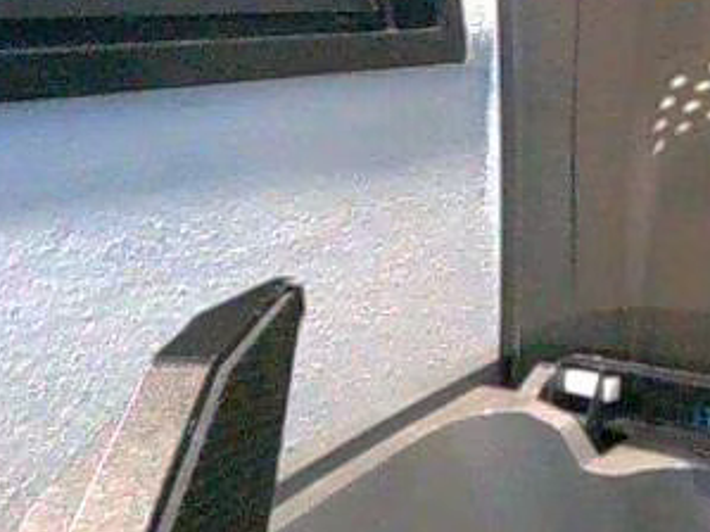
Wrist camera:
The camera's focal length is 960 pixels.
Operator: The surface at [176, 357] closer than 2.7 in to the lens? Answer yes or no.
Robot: No
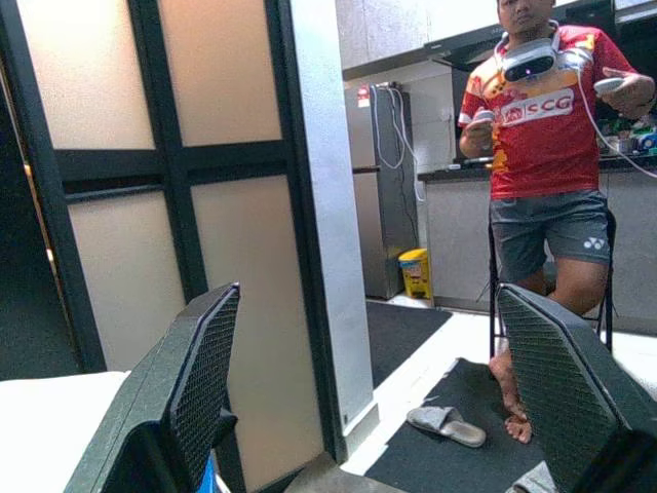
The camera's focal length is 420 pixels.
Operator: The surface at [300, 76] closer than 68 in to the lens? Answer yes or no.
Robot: Yes
